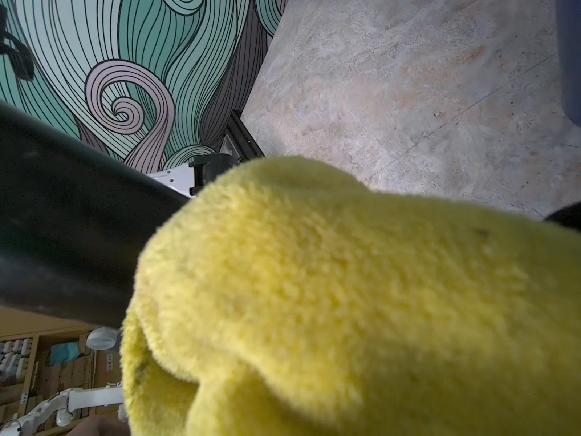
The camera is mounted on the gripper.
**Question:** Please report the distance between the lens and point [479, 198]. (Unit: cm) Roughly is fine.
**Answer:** about 25 cm

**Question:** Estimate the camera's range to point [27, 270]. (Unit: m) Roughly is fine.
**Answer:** about 0.08 m

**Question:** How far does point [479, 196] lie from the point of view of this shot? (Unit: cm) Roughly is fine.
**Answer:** about 25 cm

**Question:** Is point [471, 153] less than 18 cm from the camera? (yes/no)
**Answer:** no

